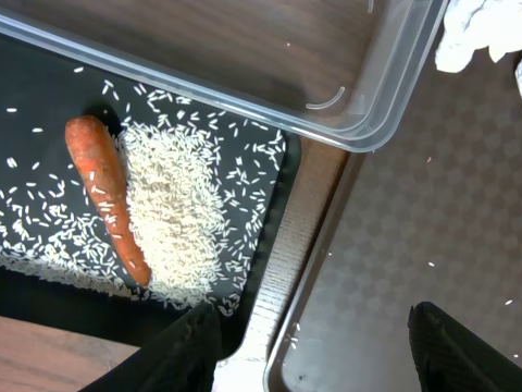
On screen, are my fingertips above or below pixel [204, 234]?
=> below
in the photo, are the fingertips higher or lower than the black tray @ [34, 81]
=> lower
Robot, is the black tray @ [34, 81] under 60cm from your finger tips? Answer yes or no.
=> yes
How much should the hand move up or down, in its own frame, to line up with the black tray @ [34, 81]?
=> up 3.8cm
